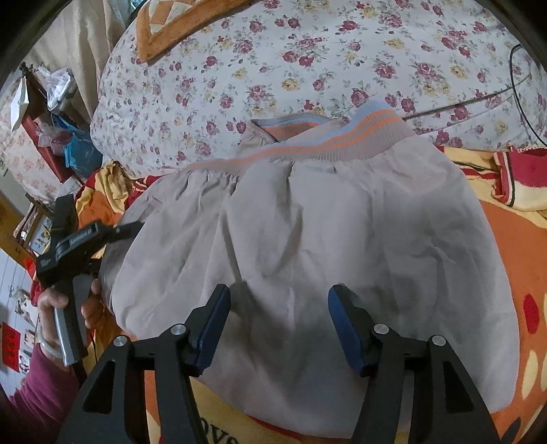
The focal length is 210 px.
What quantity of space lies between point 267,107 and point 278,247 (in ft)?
0.833

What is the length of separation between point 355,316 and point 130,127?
69.0cm

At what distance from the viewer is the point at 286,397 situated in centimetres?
8.3

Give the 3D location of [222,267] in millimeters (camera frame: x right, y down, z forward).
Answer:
(-35, 21, 130)

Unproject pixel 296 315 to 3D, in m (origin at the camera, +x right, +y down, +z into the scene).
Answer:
(0.010, 0.044, 0.107)

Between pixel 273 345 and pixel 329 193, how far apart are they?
4.39 inches

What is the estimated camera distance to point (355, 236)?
0.124 metres

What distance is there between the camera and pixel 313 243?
0.435ft

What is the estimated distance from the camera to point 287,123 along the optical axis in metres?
0.269

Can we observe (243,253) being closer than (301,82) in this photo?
Yes

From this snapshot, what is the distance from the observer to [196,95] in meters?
0.325

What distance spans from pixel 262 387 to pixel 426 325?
0.304 feet

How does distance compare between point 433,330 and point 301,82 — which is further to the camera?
point 301,82

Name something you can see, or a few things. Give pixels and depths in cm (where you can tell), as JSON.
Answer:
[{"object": "ribbed orange-and-blue striped band", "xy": [341, 136]}, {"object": "grey-beige garment", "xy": [308, 221], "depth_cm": 14.3}, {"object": "black cable", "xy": [513, 84]}, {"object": "floral quilt", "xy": [308, 51]}]

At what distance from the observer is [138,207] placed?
267 millimetres

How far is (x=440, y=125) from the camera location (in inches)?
7.60

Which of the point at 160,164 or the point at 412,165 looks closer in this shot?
the point at 412,165

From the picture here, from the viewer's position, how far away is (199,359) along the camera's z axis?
0.208ft
